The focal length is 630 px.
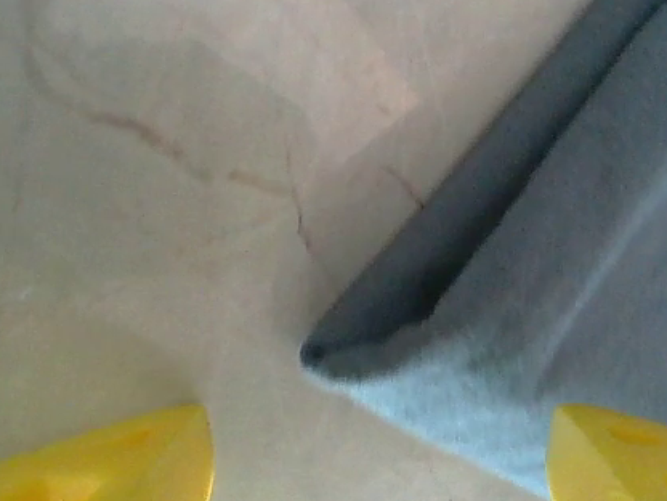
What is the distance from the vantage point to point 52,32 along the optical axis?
0.199 ft

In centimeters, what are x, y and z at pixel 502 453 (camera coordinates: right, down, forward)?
(3.2, 3.8, 12.0)

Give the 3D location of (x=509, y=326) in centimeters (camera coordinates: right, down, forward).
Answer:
(2.8, 1.2, 10.0)

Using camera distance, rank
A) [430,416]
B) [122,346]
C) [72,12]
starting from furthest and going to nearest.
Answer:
[430,416]
[122,346]
[72,12]

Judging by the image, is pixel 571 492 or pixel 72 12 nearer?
pixel 72 12

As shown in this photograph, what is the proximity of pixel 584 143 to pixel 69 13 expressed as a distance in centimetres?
7.8

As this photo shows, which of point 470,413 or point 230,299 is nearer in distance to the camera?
point 230,299

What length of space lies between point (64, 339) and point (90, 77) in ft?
0.103

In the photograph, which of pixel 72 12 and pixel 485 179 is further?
pixel 485 179

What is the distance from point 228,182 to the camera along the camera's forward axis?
0.078 metres

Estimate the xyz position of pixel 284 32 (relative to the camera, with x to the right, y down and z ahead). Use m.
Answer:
(-0.006, -0.025, 0.072)

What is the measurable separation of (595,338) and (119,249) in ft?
0.298

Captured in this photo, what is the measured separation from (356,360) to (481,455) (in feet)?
0.131

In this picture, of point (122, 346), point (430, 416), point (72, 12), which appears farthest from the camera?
point (430, 416)

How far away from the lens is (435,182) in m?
0.096

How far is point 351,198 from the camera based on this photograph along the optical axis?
8.9 centimetres

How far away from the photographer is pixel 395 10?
0.257 feet

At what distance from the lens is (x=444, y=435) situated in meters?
0.111

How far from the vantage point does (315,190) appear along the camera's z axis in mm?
85

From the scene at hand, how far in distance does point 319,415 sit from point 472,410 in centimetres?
2.6

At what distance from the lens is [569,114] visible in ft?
0.332

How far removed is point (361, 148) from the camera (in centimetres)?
8.6

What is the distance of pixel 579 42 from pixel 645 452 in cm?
6.2
